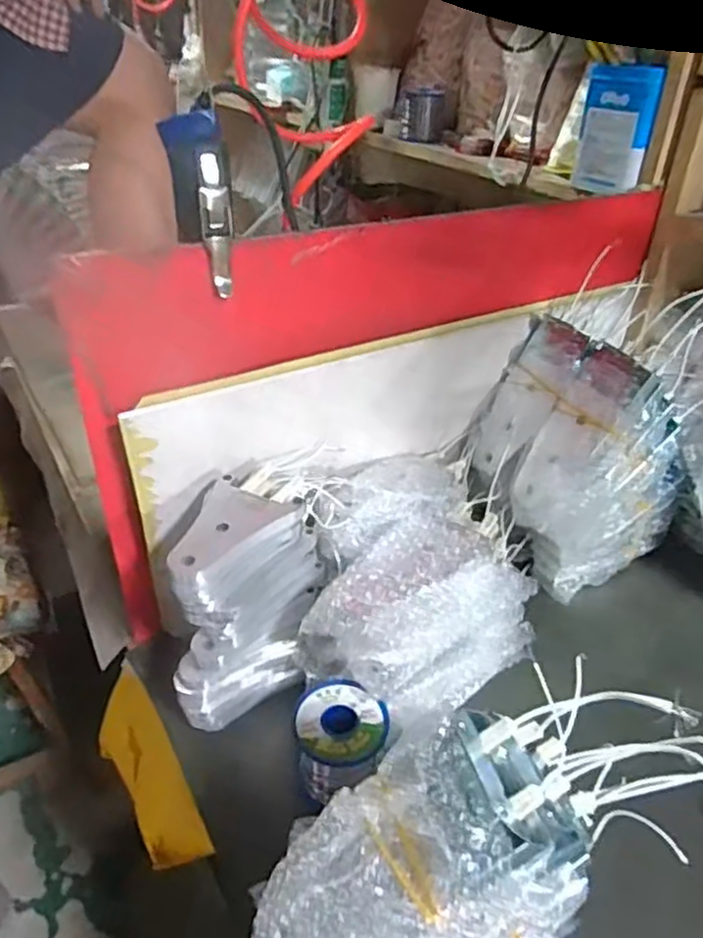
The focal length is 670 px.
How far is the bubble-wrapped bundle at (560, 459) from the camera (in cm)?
64.0
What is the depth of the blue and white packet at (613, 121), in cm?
65.7
